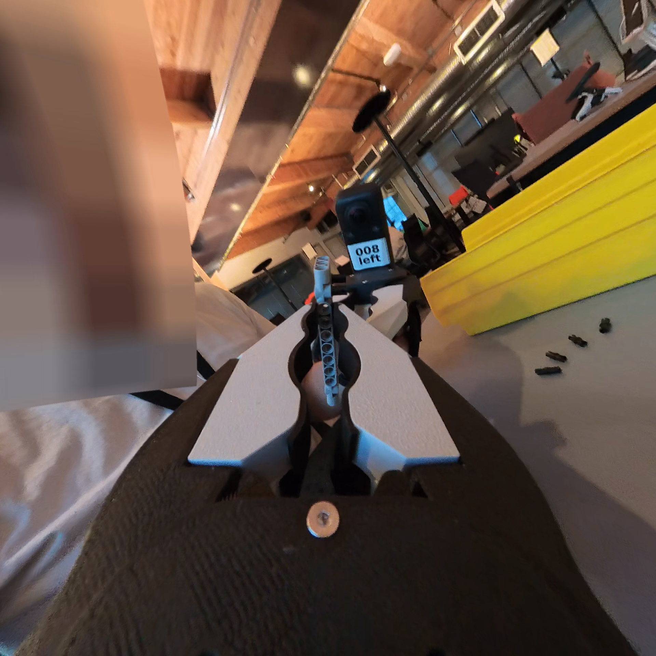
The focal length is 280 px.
depth order the spot at pixel column 221, row 55 vs the spot at pixel column 539, row 323 - farther: the spot at pixel column 221, row 55
the spot at pixel column 548, row 470 depth estimate: 15.7 centimeters
Euclidean distance the spot at pixel column 221, row 55 to the spot at pixel column 544, row 220: 385.8 centimeters
the spot at pixel column 544, row 220 camera distance: 24.7 centimeters
range the spot at pixel column 548, row 470 to the spot at pixel column 596, row 480: 2.1 centimeters
which nearer the spot at pixel column 596, row 480 vs the spot at pixel column 421, row 262: the spot at pixel column 596, row 480
